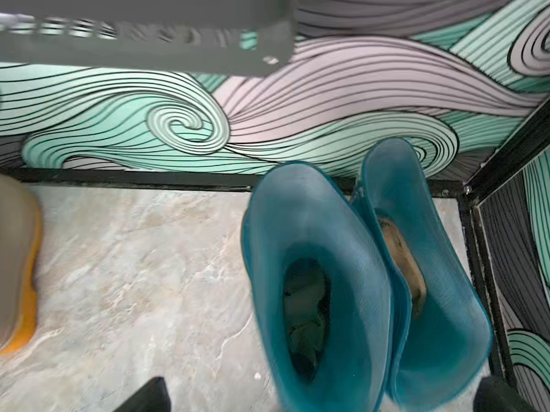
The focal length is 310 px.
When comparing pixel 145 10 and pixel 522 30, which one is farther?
pixel 522 30

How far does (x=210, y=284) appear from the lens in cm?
45.9

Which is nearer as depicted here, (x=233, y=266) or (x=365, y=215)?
(x=365, y=215)

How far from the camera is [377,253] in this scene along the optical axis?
0.590 ft

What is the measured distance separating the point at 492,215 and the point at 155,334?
54.4 centimetres

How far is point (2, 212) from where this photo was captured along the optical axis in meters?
0.466

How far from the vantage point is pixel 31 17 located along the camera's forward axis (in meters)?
0.177

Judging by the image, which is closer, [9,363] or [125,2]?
[125,2]

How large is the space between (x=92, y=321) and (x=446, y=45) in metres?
0.538

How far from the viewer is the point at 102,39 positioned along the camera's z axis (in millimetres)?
178

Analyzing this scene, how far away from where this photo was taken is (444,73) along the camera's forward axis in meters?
0.343

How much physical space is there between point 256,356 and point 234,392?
4.7 cm

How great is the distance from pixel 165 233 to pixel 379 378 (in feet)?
1.330

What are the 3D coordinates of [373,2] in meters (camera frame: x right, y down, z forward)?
(0.094, -0.178, 0.289)

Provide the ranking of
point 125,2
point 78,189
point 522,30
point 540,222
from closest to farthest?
point 125,2 → point 522,30 → point 540,222 → point 78,189

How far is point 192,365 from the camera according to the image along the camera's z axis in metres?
0.415

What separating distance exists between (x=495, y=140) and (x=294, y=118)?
0.297m

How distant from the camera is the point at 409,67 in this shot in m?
0.342

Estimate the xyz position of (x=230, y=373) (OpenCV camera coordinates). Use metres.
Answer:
(-0.055, 0.206, 0.408)

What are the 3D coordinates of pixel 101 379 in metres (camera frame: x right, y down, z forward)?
(-0.215, 0.205, 0.414)

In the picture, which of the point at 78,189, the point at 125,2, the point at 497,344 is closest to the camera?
the point at 125,2

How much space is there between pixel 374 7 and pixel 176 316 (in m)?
0.420

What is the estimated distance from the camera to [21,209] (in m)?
0.483
